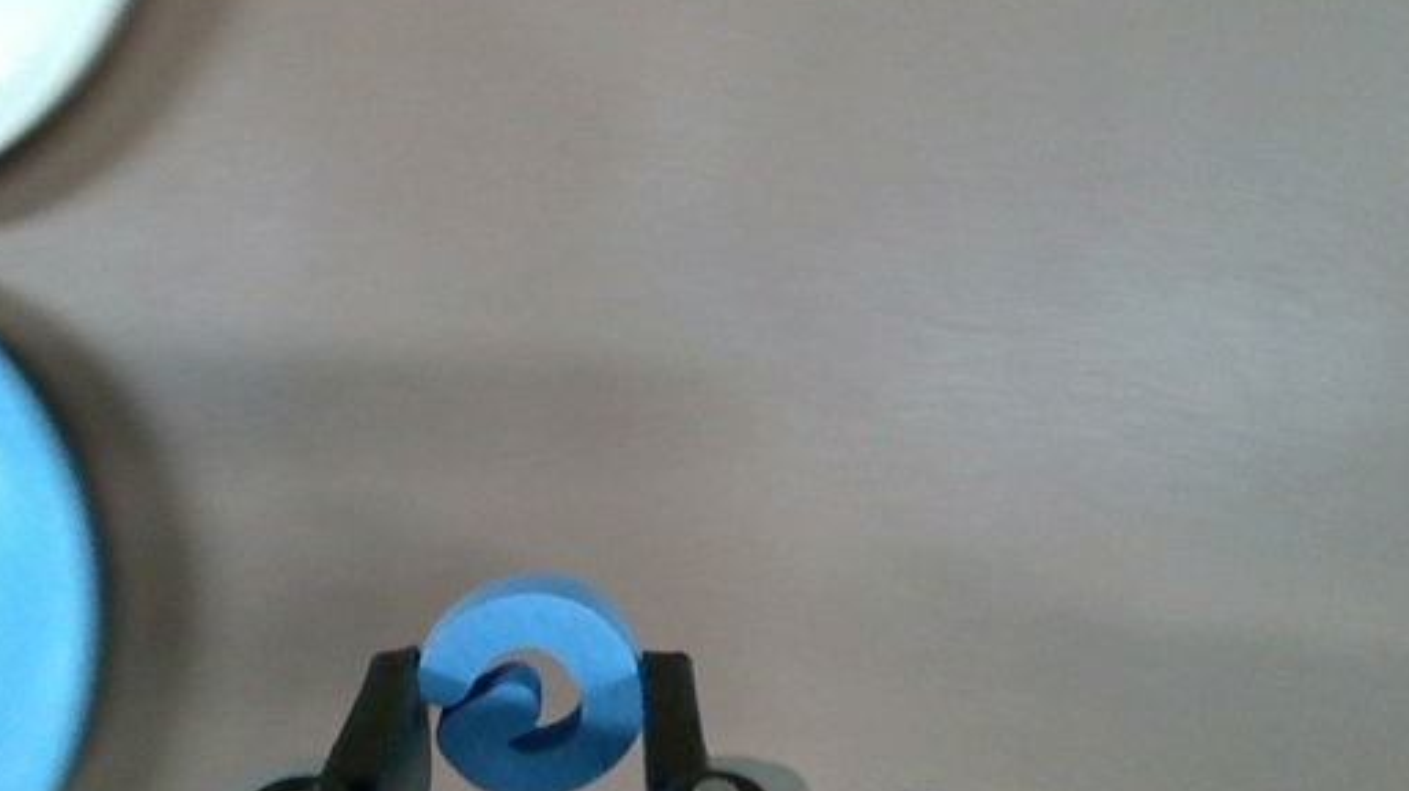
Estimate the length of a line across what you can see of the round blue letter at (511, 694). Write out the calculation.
Actual size ≈ 2.9 cm
Endpoints: (441, 718), (639, 652)
Size in pixels = √((639 - 441)² + (718 - 652)²) = 209 px
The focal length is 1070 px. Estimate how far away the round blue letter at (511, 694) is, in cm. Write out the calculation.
Distance = focal length × actual size / size in pixels = 1070 × 2.9 / 209 = 14.8 cm
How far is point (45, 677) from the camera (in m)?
0.289
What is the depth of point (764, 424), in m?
0.287
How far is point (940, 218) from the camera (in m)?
0.286
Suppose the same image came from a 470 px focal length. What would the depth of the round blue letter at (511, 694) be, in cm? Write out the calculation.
Distance = focal length × actual size / size in pixels = 470 × 2.9 / 209 = 6.5 cm
